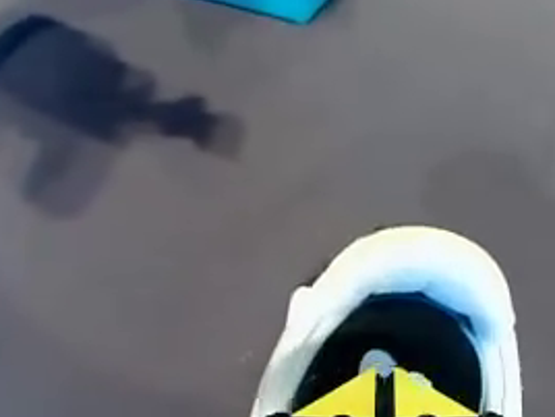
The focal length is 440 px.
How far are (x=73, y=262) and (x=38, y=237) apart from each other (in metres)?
0.04

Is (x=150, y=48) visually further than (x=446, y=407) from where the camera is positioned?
Yes

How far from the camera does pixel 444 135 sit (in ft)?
0.82

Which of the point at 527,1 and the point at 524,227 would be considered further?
the point at 527,1

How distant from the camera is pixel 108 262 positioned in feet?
0.78

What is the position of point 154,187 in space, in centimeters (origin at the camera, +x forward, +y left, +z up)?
(25.5, 7.5, 1.2)

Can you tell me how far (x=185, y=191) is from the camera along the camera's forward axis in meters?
0.25

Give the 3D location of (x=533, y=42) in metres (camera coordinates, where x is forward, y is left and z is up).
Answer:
(0.281, -0.193, 0.134)

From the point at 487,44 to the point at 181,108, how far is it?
0.738ft

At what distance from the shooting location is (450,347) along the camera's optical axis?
11.6 centimetres

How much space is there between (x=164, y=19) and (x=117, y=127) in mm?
104

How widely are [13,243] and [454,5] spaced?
0.37 meters

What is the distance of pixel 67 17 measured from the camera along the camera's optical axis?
341mm

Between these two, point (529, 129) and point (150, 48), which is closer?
point (529, 129)

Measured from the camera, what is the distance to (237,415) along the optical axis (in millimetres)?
198

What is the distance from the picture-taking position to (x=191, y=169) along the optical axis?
0.26m

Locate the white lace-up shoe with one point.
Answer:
[400,258]

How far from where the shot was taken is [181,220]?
0.801 ft
